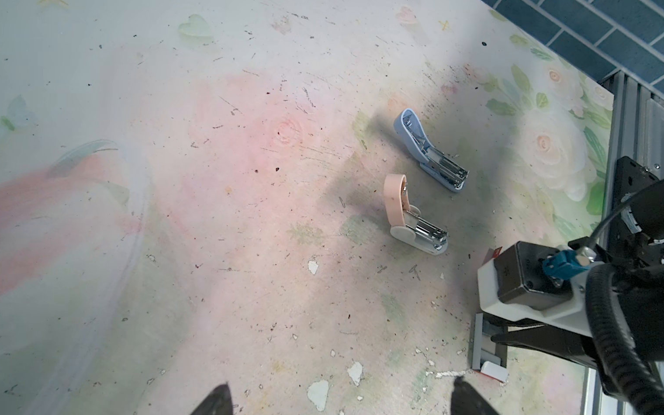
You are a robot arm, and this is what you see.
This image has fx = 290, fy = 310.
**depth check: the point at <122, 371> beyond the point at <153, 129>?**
No

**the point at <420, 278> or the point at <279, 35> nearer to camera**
point at <420, 278>

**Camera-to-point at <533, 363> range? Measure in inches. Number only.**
11.4

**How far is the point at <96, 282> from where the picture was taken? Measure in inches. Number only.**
9.1

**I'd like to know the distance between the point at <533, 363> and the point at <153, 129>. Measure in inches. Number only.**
17.3

